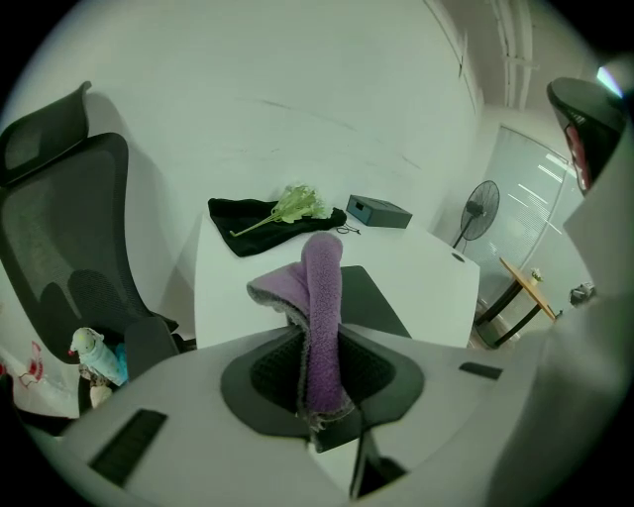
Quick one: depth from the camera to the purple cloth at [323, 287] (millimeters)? 105
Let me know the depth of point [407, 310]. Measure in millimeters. 221
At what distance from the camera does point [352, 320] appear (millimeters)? 175
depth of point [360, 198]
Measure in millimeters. 545
